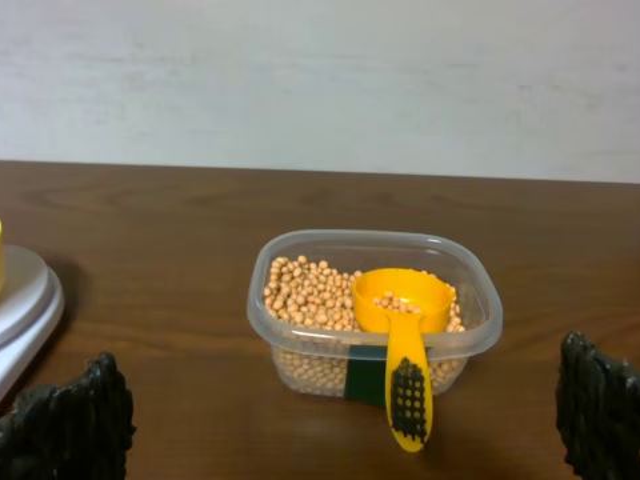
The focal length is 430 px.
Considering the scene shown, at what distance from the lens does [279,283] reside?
29.7cm

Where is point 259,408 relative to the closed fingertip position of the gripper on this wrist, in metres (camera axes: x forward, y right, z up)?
(0.190, -0.042, -0.076)

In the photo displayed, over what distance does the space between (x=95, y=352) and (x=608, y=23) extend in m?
0.673

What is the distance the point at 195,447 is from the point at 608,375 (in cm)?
24.5

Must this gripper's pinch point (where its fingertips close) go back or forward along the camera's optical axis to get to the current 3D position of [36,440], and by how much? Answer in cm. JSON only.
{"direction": "back", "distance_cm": 2.7}

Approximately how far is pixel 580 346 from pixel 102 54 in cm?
60.7

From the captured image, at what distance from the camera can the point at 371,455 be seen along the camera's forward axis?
260mm

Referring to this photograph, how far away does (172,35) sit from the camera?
52.6 cm

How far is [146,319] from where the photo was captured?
35.2 cm

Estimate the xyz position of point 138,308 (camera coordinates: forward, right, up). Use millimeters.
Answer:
(363, -151, -57)

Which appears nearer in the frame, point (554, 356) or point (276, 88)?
point (554, 356)

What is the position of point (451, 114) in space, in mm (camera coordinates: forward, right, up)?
(585, 180, 172)

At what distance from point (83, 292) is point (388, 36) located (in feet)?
1.461

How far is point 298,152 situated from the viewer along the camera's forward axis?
1.996 feet

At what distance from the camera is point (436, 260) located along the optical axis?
32.6cm

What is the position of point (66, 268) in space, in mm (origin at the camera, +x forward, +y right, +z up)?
(403, -234, -26)

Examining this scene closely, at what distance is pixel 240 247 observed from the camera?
1.464ft

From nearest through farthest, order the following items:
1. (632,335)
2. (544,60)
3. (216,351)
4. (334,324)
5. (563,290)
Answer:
1. (334,324)
2. (216,351)
3. (632,335)
4. (563,290)
5. (544,60)

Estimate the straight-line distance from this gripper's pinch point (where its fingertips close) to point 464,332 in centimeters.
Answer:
17.3

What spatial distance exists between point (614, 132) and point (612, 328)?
1.223ft

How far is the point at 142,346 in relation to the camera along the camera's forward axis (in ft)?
1.072

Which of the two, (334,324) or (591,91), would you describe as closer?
(334,324)

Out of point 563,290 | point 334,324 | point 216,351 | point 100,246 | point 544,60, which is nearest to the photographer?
point 334,324

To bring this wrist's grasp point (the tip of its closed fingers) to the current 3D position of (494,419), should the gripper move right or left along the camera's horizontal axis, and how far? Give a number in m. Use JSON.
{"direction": "right", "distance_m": 0.114}

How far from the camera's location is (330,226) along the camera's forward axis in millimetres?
492

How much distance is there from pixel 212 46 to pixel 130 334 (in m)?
0.369

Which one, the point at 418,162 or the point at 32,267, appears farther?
the point at 418,162
